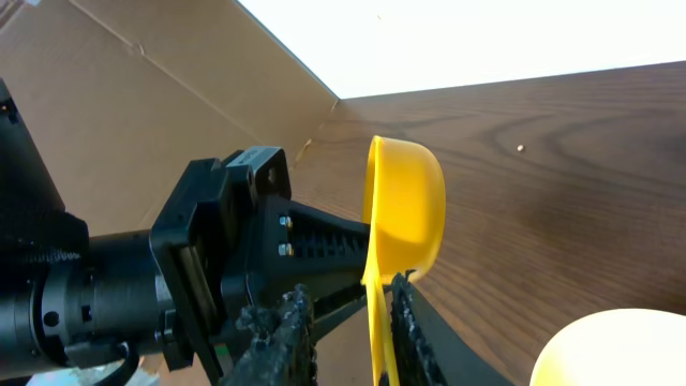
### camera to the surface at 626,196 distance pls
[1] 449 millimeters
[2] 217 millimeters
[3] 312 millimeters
3

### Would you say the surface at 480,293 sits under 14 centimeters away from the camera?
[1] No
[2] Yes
1

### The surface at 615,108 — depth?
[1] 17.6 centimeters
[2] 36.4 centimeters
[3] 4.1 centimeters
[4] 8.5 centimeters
2

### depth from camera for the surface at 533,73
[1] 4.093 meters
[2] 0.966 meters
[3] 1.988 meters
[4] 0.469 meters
4

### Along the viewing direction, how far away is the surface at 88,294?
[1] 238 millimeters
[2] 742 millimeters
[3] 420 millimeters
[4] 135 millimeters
4

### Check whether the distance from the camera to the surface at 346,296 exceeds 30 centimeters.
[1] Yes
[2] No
2

